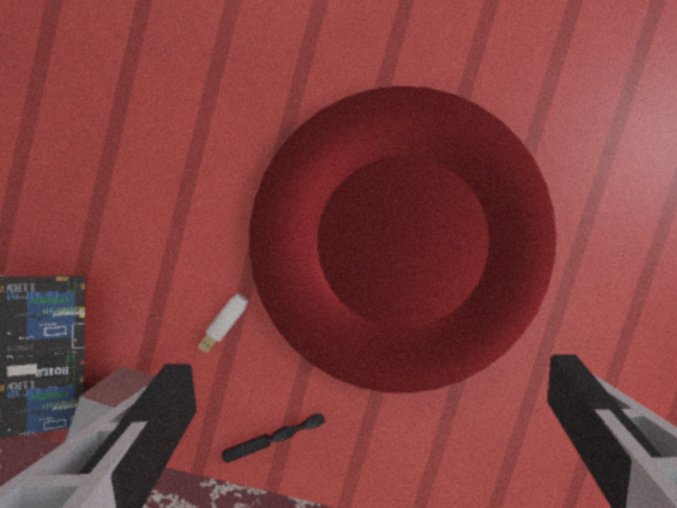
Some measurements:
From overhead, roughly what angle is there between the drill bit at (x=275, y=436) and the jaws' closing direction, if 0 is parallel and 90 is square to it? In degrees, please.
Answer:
about 21°
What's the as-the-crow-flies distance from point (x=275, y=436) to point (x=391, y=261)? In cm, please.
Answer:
about 16 centimeters
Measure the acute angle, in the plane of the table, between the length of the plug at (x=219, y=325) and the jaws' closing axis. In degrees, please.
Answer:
about 51°
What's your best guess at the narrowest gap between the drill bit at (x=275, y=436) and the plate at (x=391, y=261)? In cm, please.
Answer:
about 3 centimeters
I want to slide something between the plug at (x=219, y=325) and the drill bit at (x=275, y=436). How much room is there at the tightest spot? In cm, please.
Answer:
about 8 centimeters
